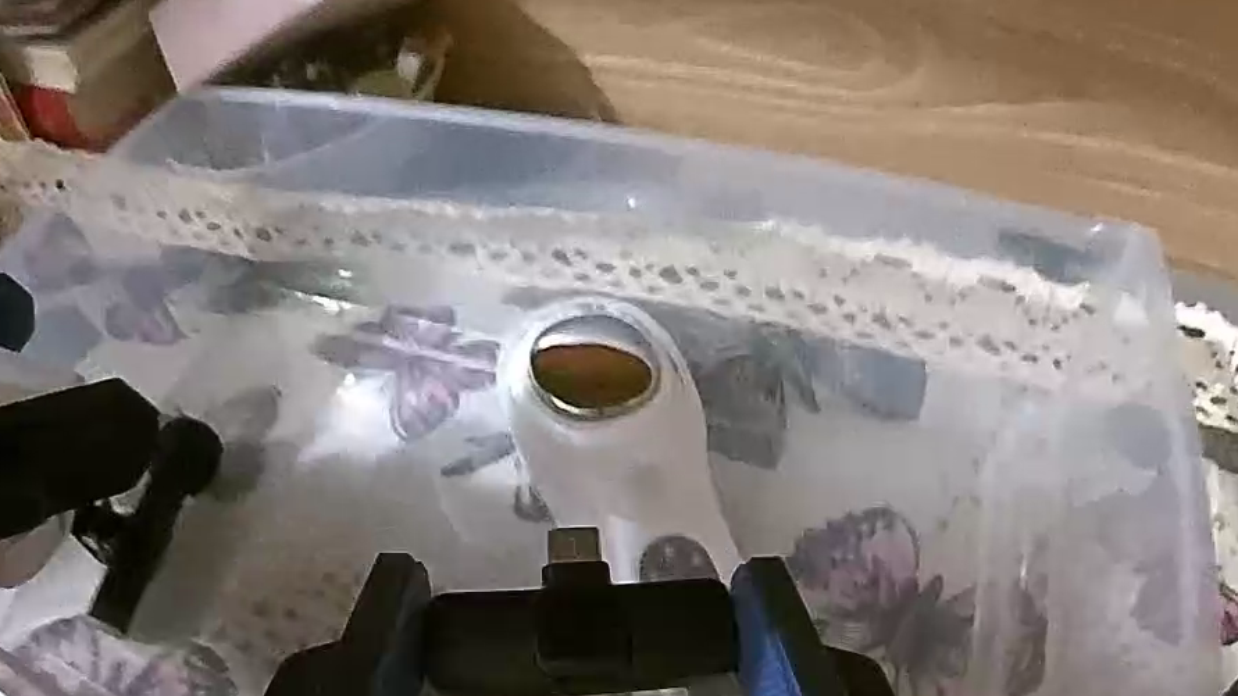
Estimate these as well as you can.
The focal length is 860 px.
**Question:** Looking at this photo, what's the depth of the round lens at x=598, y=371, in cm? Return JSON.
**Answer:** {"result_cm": 18.3}

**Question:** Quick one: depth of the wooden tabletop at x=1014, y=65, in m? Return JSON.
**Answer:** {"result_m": 0.249}

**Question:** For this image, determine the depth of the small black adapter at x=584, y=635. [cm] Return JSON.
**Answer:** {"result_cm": 11.5}

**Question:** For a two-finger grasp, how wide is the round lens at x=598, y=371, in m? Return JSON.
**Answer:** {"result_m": 0.026}

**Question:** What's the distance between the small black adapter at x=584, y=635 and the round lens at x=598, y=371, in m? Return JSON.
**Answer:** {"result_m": 0.078}

